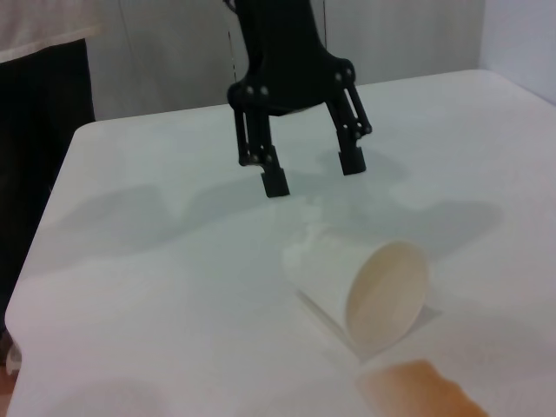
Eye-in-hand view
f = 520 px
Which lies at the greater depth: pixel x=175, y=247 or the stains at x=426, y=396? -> pixel x=175, y=247
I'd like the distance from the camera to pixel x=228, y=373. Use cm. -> 33.9 cm
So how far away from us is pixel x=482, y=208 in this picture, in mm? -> 484 mm
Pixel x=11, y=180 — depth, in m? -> 1.165 m
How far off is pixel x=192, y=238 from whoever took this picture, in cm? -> 47.1 cm
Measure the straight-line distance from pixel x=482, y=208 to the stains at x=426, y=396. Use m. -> 0.224 m
